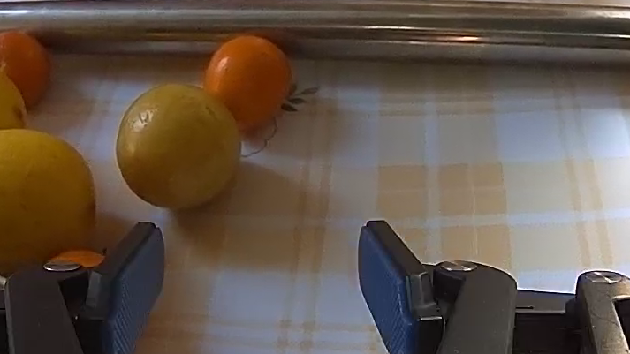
**For the lemon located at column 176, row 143 to be deleted by the crop, which half of the frame should be trimmed off, right or left?**
left

**Laying a cloth over one half of the frame, left or right, which half leaves the lemon uncovered?**
right

